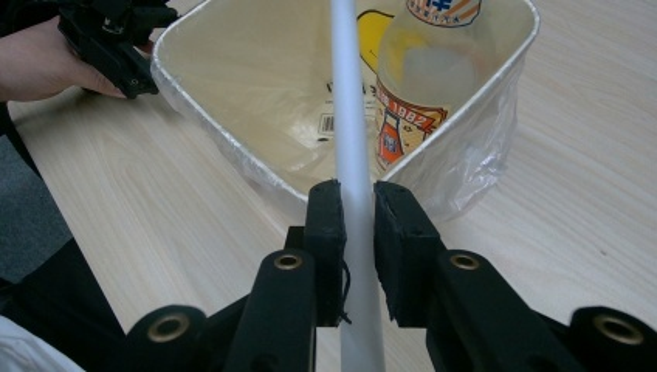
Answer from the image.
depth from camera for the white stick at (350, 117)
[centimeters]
11.9 centimeters
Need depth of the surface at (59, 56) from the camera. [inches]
11.9 inches
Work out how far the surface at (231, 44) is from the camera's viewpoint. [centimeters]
22.1 centimeters
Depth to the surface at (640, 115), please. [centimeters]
29.0 centimeters
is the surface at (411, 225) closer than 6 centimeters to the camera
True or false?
False
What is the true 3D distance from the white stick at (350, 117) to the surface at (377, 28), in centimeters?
16.7 centimeters
